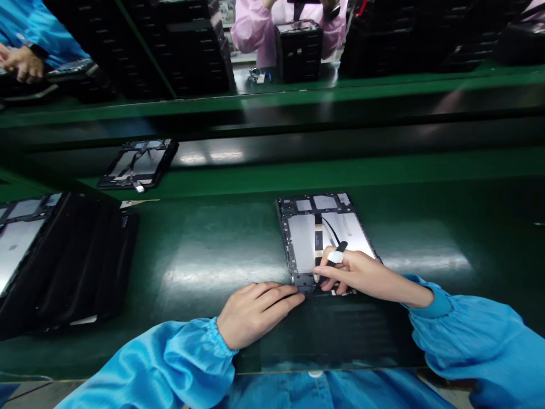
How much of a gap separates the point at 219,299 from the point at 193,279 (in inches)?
2.65

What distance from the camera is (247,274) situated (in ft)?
1.07

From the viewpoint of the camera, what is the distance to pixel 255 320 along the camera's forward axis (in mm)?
226

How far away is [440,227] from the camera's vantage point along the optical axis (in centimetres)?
35.8

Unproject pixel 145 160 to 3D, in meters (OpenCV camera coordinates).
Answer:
(-0.383, -0.177, 0.546)

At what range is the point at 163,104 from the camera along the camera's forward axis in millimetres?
782

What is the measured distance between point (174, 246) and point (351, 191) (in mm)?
420

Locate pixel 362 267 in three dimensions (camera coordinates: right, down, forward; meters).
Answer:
(0.120, 0.111, 0.240)

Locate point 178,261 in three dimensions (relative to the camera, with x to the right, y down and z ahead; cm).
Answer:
(-18.2, 14.8, 34.9)

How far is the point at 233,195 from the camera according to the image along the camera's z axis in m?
0.44

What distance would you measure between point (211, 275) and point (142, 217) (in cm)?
24.2

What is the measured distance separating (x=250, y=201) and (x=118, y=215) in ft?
0.92

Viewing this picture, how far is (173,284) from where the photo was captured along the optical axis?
322mm

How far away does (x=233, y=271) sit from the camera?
0.33 m

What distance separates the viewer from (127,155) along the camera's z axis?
0.55 m

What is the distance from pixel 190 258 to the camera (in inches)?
13.77
